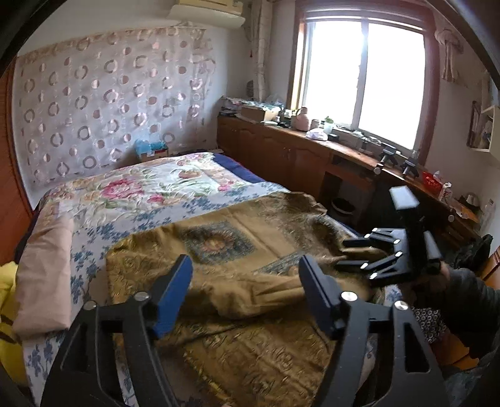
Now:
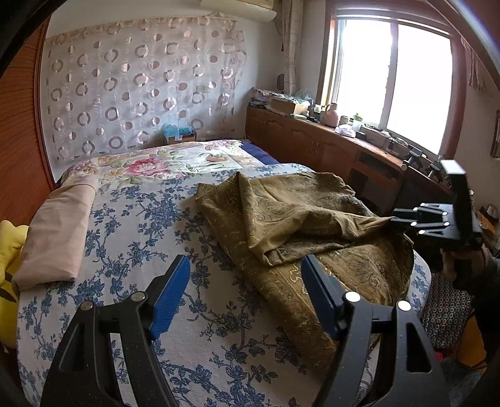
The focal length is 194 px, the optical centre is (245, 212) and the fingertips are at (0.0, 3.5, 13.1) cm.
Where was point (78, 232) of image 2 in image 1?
[63, 281]
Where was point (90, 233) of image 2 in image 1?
[73, 279]
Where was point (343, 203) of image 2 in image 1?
[314, 226]
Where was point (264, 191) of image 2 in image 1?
[234, 221]
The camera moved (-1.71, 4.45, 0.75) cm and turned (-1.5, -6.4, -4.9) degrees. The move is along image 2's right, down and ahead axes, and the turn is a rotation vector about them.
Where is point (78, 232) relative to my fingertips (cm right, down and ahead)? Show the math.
Match in image 1: (63, 281)
Lens distortion: too large to triangulate
Estimated depth ≈ 19.5 cm
Right of the camera ≈ -23.2 cm
Down from the camera ≈ 2.8 cm
Offset = (right, down, depth) − fingertips = (-23.2, 2.8, 19.5) − (0.0, 3.5, 13.1) = (-23.2, -0.7, 6.4) cm
Would the fingertips close on that exact spot? no
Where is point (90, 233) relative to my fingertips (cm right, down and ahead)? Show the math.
Match in image 1: (73, 279)
Lens distortion: too large to triangulate
Estimated depth ≈ 22.1 cm
Right of the camera ≈ -23.3 cm
Down from the camera ≈ 3.2 cm
Offset = (right, down, depth) − fingertips = (-23.3, 3.2, 22.1) − (0.0, 3.5, 13.1) = (-23.3, -0.3, 9.0) cm
Would the fingertips close on that exact spot? no
